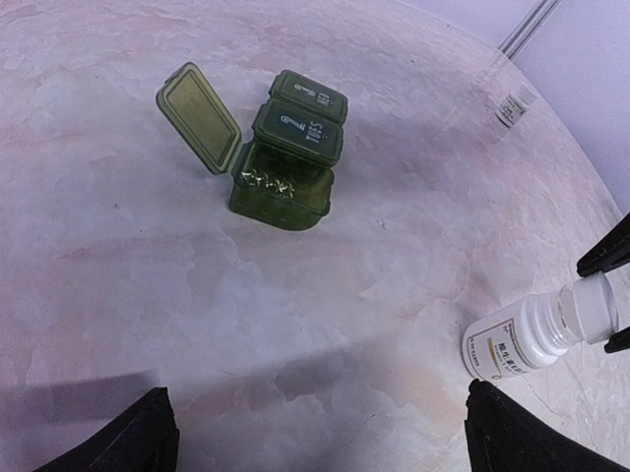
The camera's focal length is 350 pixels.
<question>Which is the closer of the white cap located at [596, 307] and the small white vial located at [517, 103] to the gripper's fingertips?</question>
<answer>the white cap</answer>
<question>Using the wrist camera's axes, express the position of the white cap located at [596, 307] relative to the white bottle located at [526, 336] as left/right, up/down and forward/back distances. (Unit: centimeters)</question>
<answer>1.9 centimetres to the right, then 1.5 centimetres up, then 2.2 centimetres back</answer>
